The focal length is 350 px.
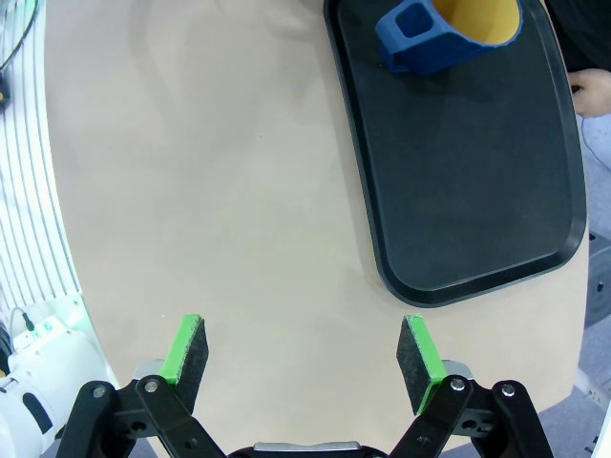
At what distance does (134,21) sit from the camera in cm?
27.6

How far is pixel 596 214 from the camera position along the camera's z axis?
47.45 inches

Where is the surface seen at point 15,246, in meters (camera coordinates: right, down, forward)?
(-0.515, 0.015, 0.456)

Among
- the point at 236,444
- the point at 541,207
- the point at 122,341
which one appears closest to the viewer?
the point at 541,207

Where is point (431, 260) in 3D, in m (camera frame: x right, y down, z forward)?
(0.121, 0.021, 0.322)

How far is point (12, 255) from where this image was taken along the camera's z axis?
459 millimetres

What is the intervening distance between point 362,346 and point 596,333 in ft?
5.769

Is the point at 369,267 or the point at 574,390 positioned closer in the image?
the point at 369,267

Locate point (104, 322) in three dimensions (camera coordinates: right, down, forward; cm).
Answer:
(-22.6, 9.5, 33.4)

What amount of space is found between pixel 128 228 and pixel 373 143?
252 mm

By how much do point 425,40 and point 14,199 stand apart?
63.6cm

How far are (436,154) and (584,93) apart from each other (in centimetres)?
26.5

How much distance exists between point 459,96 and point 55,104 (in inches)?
16.72

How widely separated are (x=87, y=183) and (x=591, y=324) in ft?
4.412

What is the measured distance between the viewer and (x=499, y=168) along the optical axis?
30.8cm

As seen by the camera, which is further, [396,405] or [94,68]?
[396,405]

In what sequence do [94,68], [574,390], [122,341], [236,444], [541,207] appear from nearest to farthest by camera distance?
[94,68] → [541,207] → [122,341] → [236,444] → [574,390]

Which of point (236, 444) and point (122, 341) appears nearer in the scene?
point (122, 341)

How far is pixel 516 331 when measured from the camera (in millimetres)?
345

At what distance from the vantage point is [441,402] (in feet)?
0.264

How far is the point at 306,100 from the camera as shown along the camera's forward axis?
0.976ft

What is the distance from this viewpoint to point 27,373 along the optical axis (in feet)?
1.123

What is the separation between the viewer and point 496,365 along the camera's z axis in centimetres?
35.3
